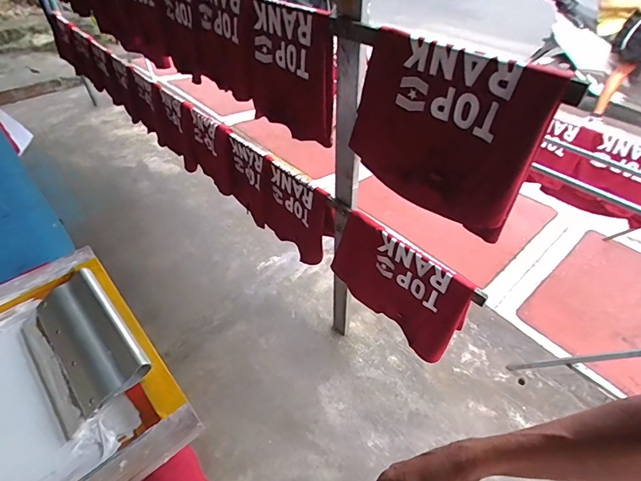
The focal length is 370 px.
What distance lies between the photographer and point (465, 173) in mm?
799

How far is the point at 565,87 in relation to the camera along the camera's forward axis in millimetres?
558

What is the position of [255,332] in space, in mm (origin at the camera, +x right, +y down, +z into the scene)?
(-292, 412, 1678)

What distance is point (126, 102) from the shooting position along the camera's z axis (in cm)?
235.6

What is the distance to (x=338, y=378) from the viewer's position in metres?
1.571

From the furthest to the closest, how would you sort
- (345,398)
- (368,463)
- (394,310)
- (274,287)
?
(274,287) → (345,398) → (368,463) → (394,310)

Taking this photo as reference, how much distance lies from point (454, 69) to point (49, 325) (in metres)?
0.844

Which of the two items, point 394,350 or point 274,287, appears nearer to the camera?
point 394,350

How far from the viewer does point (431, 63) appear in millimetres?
715

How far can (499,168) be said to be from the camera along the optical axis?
737 millimetres

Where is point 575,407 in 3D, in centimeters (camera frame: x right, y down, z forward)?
(100.8, 66.1, 147.8)

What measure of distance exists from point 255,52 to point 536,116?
0.807 meters

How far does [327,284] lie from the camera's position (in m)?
1.907

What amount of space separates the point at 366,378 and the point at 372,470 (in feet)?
1.103

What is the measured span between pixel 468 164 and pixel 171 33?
4.244 feet

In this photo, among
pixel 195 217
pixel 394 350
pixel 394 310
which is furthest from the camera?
pixel 195 217

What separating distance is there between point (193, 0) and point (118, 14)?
77.5cm

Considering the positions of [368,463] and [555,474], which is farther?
[368,463]

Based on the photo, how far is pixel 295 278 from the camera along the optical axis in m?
1.959

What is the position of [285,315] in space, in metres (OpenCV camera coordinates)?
(-0.161, 0.346, 1.733)

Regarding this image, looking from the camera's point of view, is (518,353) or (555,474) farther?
(518,353)

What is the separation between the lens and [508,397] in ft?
5.029

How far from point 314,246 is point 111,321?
2.978ft
